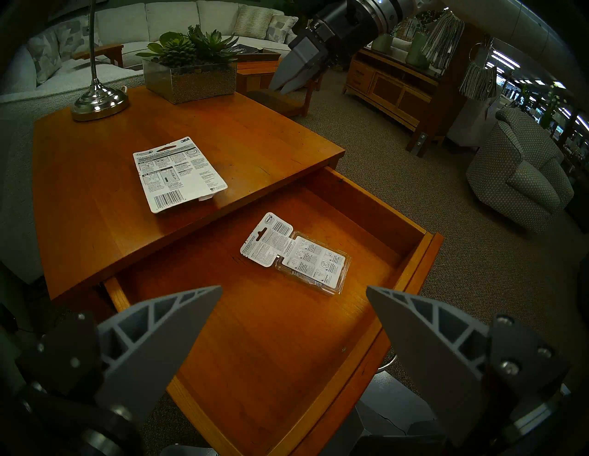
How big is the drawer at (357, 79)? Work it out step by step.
Real span ≈ 33.2 cm
Edge pixels: (354, 88), (364, 65)
Span in the image = √((364 − 354)² + (88 − 65)²) = 25 px
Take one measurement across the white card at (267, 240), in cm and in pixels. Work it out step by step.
Real span ≈ 7.1 cm
Edge pixels: (253, 231), (287, 253)
Span in the image = √((287 − 253)² + (253 − 231)²) = 40 px
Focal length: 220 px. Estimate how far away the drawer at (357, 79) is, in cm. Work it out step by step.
Distance = focal length × real span ÷ span in the image = 220 × 33.2 ÷ 25 = 292.2 cm
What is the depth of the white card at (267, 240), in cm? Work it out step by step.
Distance = focal length × real span ÷ span in the image = 220 × 7.1 ÷ 40 = 39.0 cm
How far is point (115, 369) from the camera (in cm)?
5.0
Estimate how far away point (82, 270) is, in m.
0.205
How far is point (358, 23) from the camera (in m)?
0.244
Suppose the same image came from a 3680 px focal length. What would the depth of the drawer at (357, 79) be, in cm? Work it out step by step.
Distance = focal length × real span ÷ span in the image = 3680 × 33.2 ÷ 25 = 4887.0 cm
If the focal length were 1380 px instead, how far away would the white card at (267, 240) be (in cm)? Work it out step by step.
Distance = focal length × real span ÷ span in the image = 1380 × 7.1 ÷ 40 = 244.9 cm
